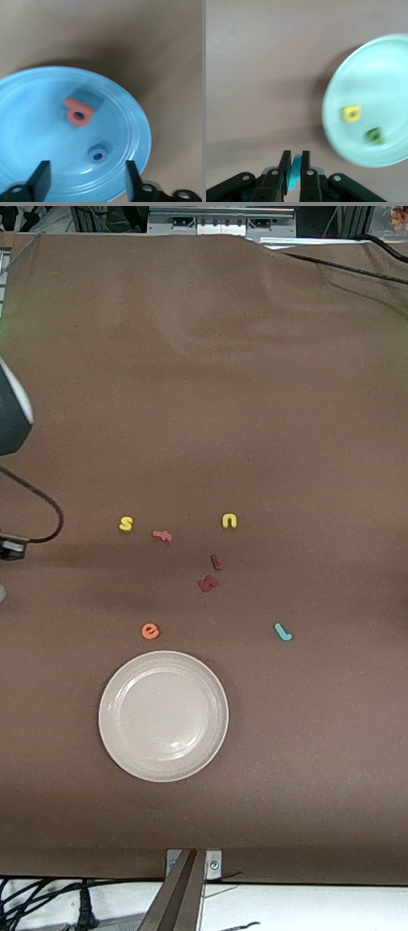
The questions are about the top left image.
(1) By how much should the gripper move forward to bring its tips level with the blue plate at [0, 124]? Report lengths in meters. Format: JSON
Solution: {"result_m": 0.043}
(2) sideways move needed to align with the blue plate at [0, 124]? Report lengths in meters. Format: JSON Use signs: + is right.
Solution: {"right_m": -0.097}
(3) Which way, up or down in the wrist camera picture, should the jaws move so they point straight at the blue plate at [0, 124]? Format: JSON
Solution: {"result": "up"}
